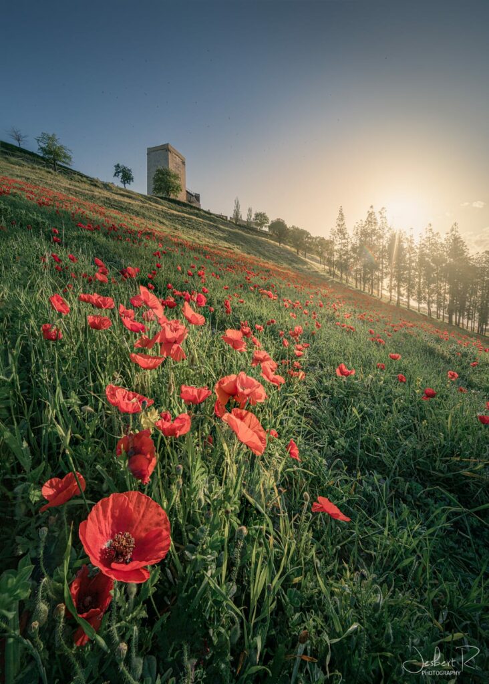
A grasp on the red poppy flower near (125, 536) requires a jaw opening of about 0.073 m.
